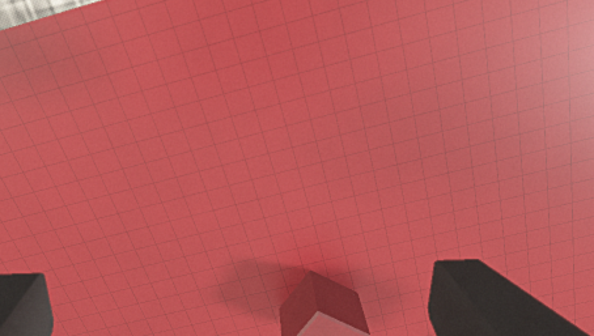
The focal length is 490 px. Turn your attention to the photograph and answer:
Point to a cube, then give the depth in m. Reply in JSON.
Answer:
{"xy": [322, 322], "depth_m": 0.172}

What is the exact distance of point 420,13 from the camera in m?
0.146

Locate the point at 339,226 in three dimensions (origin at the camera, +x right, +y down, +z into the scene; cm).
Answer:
(1.4, 2.1, 18.1)

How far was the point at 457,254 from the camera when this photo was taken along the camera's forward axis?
0.192m

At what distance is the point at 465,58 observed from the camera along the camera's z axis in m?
0.154

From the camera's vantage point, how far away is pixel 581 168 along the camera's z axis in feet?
0.585

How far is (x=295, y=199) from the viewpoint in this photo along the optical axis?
0.173 m

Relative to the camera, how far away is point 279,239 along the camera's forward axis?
0.594 ft

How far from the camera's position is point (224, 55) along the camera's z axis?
5.74 inches

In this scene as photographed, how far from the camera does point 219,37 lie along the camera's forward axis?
14.3 centimetres
